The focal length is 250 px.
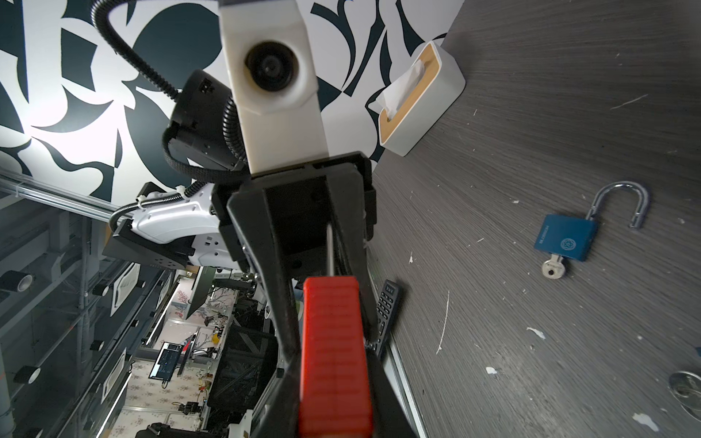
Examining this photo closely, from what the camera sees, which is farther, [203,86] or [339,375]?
[203,86]

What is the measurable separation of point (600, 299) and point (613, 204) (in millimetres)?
77

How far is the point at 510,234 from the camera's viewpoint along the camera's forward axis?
28.2 cm

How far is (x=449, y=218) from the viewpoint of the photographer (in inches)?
14.70

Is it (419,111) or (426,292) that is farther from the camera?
(419,111)

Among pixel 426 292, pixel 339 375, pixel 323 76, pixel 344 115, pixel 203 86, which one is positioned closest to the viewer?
pixel 339 375

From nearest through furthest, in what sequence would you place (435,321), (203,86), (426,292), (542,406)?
(203,86) → (542,406) → (435,321) → (426,292)

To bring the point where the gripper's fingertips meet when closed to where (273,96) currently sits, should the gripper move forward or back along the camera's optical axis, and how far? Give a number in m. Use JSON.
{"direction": "forward", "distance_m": 0.020}

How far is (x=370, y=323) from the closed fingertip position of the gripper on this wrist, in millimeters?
20

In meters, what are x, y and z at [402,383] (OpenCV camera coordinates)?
(0.098, 0.219, 0.356)

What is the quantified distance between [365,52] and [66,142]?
768mm

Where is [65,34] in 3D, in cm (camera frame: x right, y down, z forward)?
(-56.2, -37.0, 51.4)

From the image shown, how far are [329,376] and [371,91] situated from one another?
697 millimetres

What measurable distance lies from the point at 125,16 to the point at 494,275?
808mm

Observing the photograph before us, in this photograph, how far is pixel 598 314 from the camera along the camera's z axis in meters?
0.198

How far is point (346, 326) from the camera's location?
7.9 centimetres

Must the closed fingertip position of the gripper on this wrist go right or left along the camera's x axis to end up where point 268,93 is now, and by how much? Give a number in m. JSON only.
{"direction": "left", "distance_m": 0.030}

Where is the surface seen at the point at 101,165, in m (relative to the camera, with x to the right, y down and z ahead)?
(-0.609, -0.141, 0.643)

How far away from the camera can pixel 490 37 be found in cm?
41.6

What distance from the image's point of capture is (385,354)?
0.404 m

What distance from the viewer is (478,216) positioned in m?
0.329

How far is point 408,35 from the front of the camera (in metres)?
0.602

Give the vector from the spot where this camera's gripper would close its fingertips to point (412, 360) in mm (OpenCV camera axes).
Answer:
(113, 135, 258)

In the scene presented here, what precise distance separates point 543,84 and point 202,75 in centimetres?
38.1

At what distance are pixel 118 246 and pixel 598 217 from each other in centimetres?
59.1

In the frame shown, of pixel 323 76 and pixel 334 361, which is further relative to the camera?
pixel 323 76

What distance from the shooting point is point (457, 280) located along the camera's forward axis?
1.072 feet
